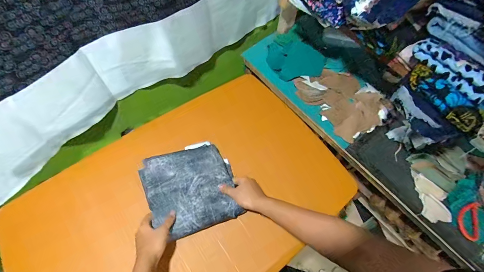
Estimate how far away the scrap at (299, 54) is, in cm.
96.8
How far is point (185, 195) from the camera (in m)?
0.56
